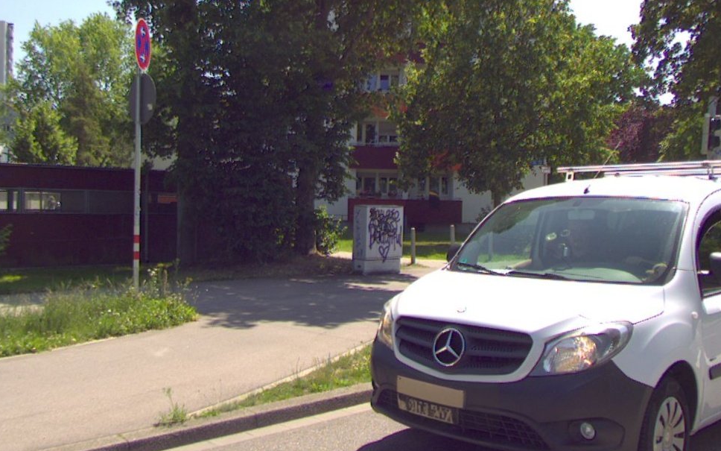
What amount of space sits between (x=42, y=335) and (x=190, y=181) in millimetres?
7603

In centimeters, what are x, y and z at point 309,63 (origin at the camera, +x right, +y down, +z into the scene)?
(-110, -326, 1542)

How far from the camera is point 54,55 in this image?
61.6 meters

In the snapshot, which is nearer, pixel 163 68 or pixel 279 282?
pixel 279 282

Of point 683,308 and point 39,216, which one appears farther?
point 39,216

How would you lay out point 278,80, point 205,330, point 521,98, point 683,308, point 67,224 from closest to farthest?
point 683,308 → point 205,330 → point 278,80 → point 67,224 → point 521,98

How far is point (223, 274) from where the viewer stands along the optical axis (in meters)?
13.7

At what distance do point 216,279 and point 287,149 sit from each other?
10.3 ft

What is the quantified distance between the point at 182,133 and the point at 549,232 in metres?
9.34

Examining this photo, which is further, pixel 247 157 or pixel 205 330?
pixel 247 157

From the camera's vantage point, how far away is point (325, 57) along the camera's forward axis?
1439 centimetres

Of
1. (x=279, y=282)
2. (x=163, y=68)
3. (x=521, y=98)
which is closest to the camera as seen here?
(x=279, y=282)

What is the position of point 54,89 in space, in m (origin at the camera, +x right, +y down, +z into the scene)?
(-26.75, -11.41, 61.96)

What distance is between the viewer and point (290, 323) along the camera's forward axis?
8671 millimetres

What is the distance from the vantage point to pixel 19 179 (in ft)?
49.9

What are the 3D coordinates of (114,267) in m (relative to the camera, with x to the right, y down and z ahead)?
(-5.60, 0.92, 16.31)

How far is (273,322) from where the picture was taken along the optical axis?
28.5 ft

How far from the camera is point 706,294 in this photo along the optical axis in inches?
180

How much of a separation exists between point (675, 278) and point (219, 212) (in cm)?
1192

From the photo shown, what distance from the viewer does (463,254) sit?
559 cm

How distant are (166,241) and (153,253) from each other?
466mm

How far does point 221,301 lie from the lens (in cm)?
1043

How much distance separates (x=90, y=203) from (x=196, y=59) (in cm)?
516
